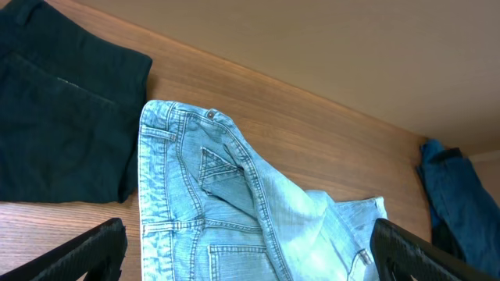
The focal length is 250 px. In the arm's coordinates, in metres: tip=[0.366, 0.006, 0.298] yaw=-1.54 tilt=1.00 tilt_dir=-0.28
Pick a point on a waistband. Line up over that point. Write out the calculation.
Waistband: pixel (106, 69)
Spot straight below the gripper: (150, 258)
Offset right in the image ≈ -0.115 m
Offset up in the image ≈ 0.258 m
Image right, in the arm's axes = (cos(yaw), sin(yaw)) = (cos(-1.54), sin(-1.54)) = (0.031, -1.000)
Image up, in the arm's axes = (-sin(yaw), cos(yaw)) = (1.000, 0.031)
Move = offset right × image right + offset up × image up = -0.115 × (0.031, -1.000) + 0.258 × (1.000, 0.031) = (0.254, 0.123) m
Target = tip + move = (0.366, 0.006) + (0.254, 0.123) = (0.620, 0.129) m
Distance to move = √(0.254² + 0.123²) = 0.282 m
Already lined up (within 0.02 m)? 0.282 ≥ 0.02, so no
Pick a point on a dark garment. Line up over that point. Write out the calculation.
Dark garment: pixel (73, 77)
Spot straight below the gripper: (150, 258)
Offset right in the image ≈ -0.150 m
Offset up in the image ≈ 0.228 m
Image right, in the arm's axes = (cos(yaw), sin(yaw)) = (cos(-1.54), sin(-1.54)) = (0.031, -1.000)
Image up, in the arm's axes = (-sin(yaw), cos(yaw)) = (1.000, 0.031)
Move = offset right × image right + offset up × image up = -0.150 × (0.031, -1.000) + 0.228 × (1.000, 0.031) = (0.223, 0.157) m
Target = tip + move = (0.366, 0.006) + (0.223, 0.157) = (0.589, 0.163) m
Distance to move = √(0.223² + 0.157²) = 0.273 m
Already lined up (within 0.02 m)? 0.273 ≥ 0.02, so no
